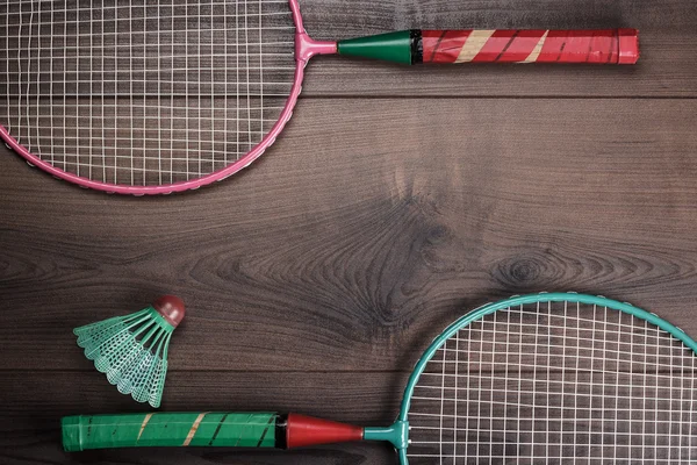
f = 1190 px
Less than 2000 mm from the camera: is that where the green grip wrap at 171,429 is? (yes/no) Yes.
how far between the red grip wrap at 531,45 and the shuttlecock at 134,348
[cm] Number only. 34.5
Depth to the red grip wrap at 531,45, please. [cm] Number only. 81.2
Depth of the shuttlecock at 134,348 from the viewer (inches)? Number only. 32.7
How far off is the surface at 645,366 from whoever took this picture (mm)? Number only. 844
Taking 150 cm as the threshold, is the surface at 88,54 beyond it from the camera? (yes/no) No.
